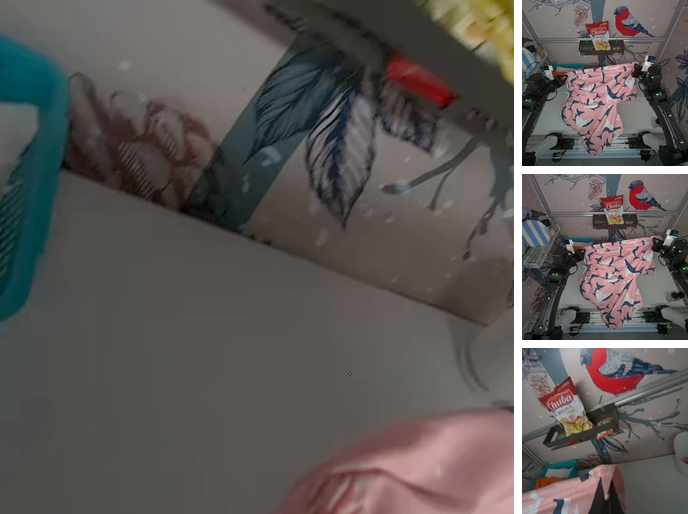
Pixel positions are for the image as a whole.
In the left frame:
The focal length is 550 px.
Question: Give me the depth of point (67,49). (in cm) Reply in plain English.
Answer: The estimated depth of point (67,49) from the camera is 55.1 centimeters.

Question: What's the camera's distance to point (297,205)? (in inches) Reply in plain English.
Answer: Relative to the camera, point (297,205) sits at a depth of 28.3 inches.

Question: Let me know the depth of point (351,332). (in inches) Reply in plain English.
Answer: Point (351,332) appears at a camera distance of 28.8 inches.

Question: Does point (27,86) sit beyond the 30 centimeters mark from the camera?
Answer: yep

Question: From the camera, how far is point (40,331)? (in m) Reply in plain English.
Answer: Along the camera's viewing axis, point (40,331) is 0.514 meters out.

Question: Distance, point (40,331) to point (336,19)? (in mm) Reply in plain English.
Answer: The direct distance between point (40,331) and point (336,19) works out to 351 millimeters.

